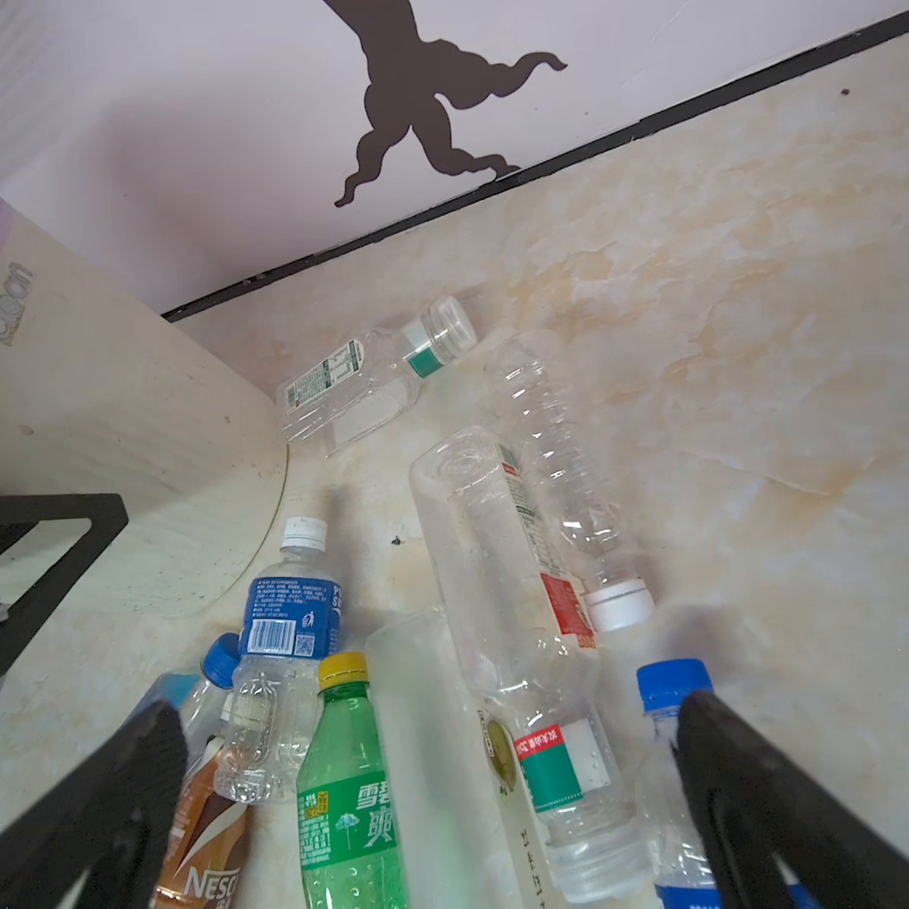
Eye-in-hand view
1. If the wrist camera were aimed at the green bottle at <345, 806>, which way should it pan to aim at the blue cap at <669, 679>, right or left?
Right.
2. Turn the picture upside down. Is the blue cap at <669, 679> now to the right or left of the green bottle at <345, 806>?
Left.
